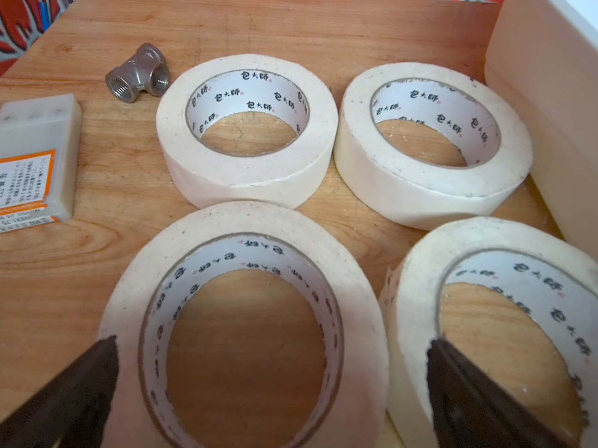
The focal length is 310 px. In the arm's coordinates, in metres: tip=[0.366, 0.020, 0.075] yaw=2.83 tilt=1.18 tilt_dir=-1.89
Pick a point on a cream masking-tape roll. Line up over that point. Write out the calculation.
Cream masking-tape roll: pixel (236, 235)
Going straight down, the gripper lands at: (264, 388)
Error right in the image ≈ -0.014 m
Error up in the image ≈ 0.054 m
Image right, in the arm's axes = (cos(yaw), sin(yaw)) = (cos(2.83), sin(2.83)) = (-0.952, 0.307)
Image up, in the arm's axes = (-sin(yaw), cos(yaw)) = (-0.307, -0.952)
Move = error right × image right + error up × image up = -0.014 × (-0.952, 0.307) + 0.054 × (-0.307, -0.952) = (-0.003, -0.056) m
Target = tip + move = (0.366, 0.020) + (-0.003, -0.056) = (0.363, -0.036) m
Distance to move = √((-0.003)² + (-0.056)²) = 0.056 m
Lined up already (within 0.02 m)? 0.056 ≥ 0.02, so no
